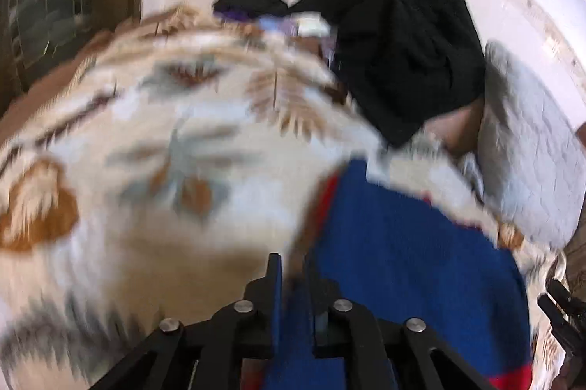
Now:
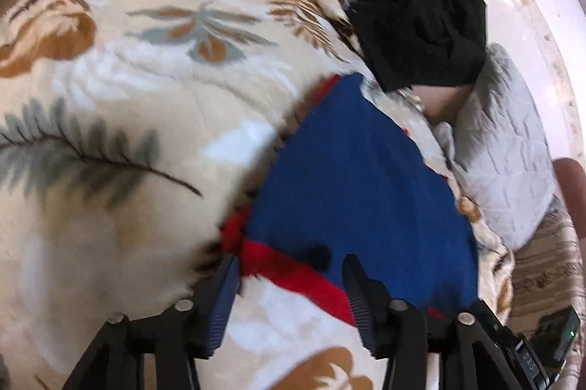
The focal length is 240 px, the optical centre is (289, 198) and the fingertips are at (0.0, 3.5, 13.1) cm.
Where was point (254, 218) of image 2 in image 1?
[268, 382]
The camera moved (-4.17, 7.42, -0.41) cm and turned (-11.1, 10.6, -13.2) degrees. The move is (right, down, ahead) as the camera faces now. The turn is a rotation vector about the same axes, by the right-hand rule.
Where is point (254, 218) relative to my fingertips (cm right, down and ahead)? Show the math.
Match in image 1: (268, 382)
Lens distortion: too large to triangulate
Depth by eye ≈ 13.7 cm
Right of the camera = (x - centre x) * depth / focal length = (254 - 289) * 13.7 / 240 = -2.0 cm
Down from the camera = (y - centre y) * depth / focal length = (218 - 198) * 13.7 / 240 = 1.1 cm
From the fingertips = (right, down, depth) - fingertips = (-2.0, 1.1, 13.7) - (0.0, 3.5, 13.1) = (-2.0, -2.4, 0.6) cm
If I closed now, would that point be between the fingertips? no
